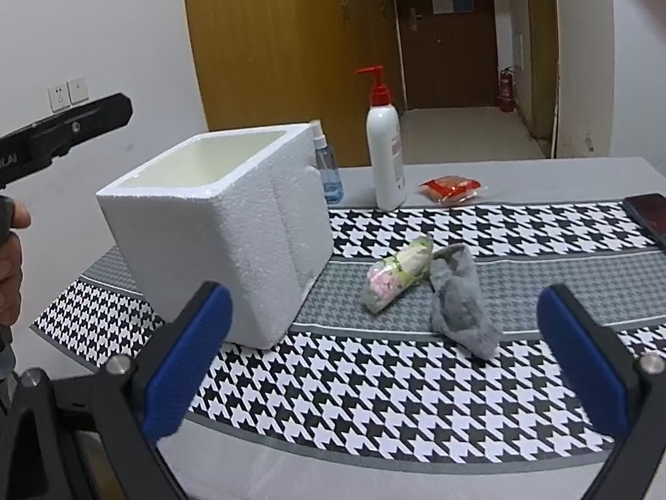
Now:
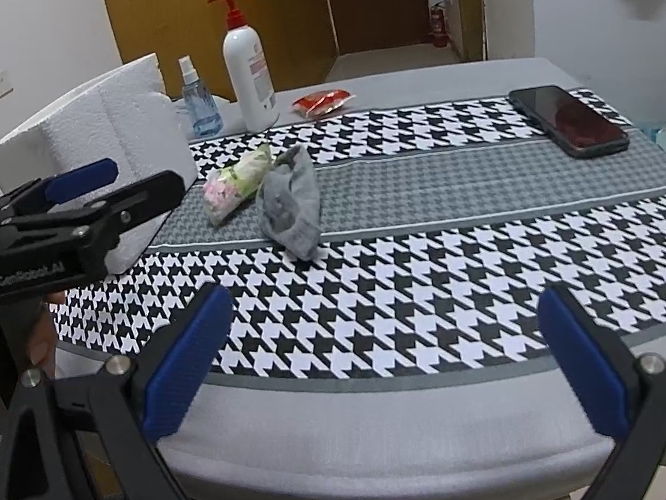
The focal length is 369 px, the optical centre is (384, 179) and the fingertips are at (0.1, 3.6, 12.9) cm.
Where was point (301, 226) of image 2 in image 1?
[486, 331]
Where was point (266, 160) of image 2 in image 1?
[427, 255]
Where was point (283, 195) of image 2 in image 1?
[470, 301]
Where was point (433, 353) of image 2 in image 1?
[598, 435]
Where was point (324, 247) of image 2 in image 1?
[495, 346]
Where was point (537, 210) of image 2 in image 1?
[659, 318]
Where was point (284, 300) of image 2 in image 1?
[468, 394]
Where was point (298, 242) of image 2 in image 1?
[482, 344]
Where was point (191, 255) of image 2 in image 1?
[351, 340]
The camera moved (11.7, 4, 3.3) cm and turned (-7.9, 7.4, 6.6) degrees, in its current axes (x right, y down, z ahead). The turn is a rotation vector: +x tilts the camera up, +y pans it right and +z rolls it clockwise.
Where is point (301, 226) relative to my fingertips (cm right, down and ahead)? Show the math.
Match in image 1: (486, 331)
Lens distortion: too large to triangulate
Depth ≈ 25.8 cm
Right of the camera = (x - centre x) · depth / focal length = (301 - 384) · 25.8 / 369 = -5.8 cm
Down from the camera = (y - centre y) · depth / focal length = (226 - 179) · 25.8 / 369 = 3.3 cm
Offset = (right, down, depth) - fingertips = (-5.8, 3.3, 25.8) - (0.1, 3.6, 12.9) = (-5.9, -0.3, 12.9) cm
Would closing now pinch that exact spot? no
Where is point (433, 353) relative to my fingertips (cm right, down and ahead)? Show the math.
Match in image 1: (598, 435)
Lens distortion: too large to triangulate
Depth ≈ 18.9 cm
Right of the camera ≈ 2.8 cm
Down from the camera ≈ 9.7 cm
Offset = (right, down, depth) - fingertips = (2.8, 9.7, 18.9) - (0.1, 3.6, 12.9) = (2.7, 6.1, 6.0) cm
Would closing now pinch that exact spot? no
